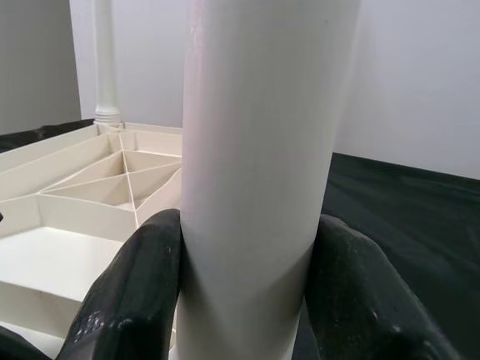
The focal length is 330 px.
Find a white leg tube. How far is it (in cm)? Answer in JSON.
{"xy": [267, 60], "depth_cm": 6.1}
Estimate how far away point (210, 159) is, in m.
0.069
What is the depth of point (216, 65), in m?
0.065
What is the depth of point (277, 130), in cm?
6.4
